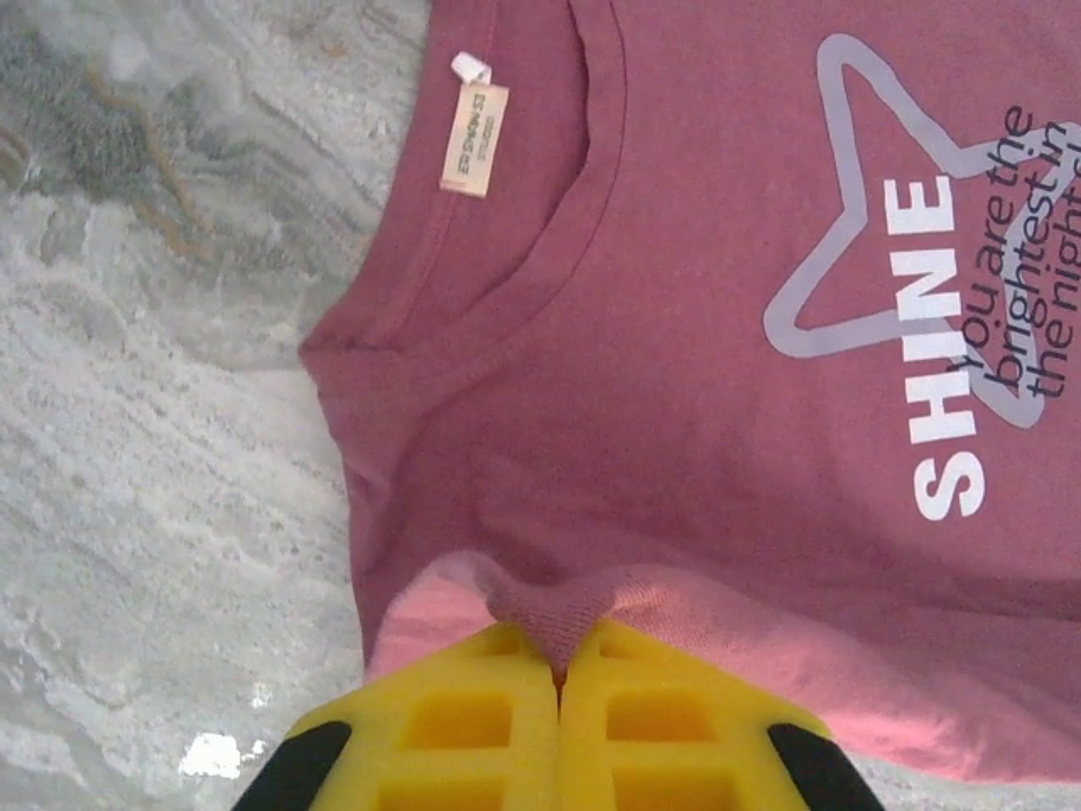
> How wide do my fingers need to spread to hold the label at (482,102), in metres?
roughly 0.016 metres
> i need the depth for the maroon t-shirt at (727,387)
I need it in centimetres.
About 25.3 centimetres from the camera.
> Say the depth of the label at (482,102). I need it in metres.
Maybe 0.240 metres.
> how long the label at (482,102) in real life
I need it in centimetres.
4.2 centimetres, roughly.
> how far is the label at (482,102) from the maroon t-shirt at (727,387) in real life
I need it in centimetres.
It comes to 13.9 centimetres.
